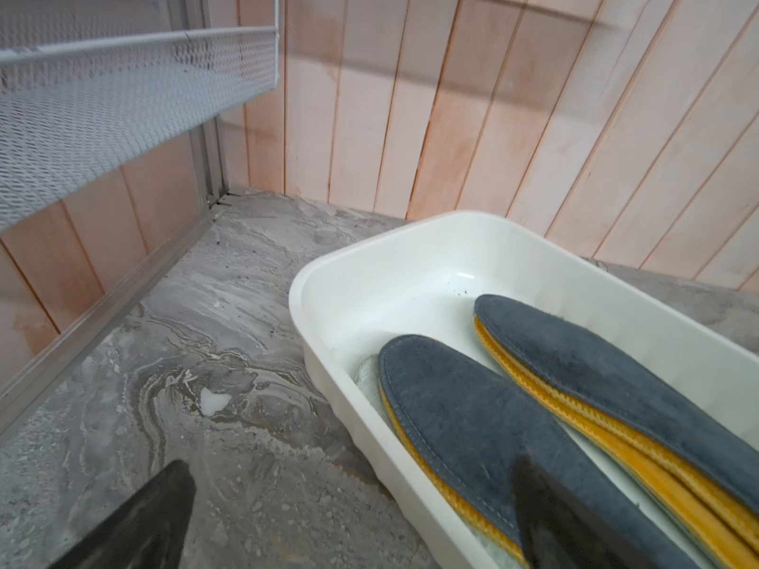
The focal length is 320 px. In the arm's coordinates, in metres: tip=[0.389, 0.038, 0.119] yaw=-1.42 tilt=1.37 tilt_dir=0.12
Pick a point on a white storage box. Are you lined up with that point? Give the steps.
White storage box: at (403, 283)
Spot straight below the gripper: (328, 567)
Error right in the image ≈ 0.054 m
Error up in the image ≈ 0.180 m
Image right, in the arm's axes = (cos(yaw), sin(yaw)) = (cos(-1.42), sin(-1.42)) = (0.150, -0.989)
Image up, in the arm's axes = (-sin(yaw), cos(yaw)) = (0.989, 0.150)
Move = error right × image right + error up × image up = 0.054 × (0.150, -0.989) + 0.180 × (0.989, 0.150) = (0.186, -0.026) m
Target = tip + move = (0.389, 0.038) + (0.186, -0.026) = (0.575, 0.012) m
Length of the move = √(0.186² + (-0.026)²) = 0.188 m
Lined up (within 0.02 m)? 0.188 ≥ 0.02, so no
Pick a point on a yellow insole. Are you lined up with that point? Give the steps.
Yellow insole: at (634, 451)
Spot straight below the gripper: (328, 567)
Error right in the image ≈ 0.188 m
Error up in the image ≈ 0.052 m
Image right, in the arm's axes = (cos(yaw), sin(yaw)) = (cos(-1.42), sin(-1.42)) = (0.150, -0.989)
Image up, in the arm's axes = (-sin(yaw), cos(yaw)) = (0.989, 0.150)
Move = error right × image right + error up × image up = 0.188 × (0.150, -0.989) + 0.052 × (0.989, 0.150) = (0.080, -0.178) m
Target = tip + move = (0.389, 0.038) + (0.080, -0.178) = (0.469, -0.140) m
Length of the move = √(0.080² + (-0.178)²) = 0.195 m
Lined up (within 0.02 m)? 0.195 ≥ 0.02, so no
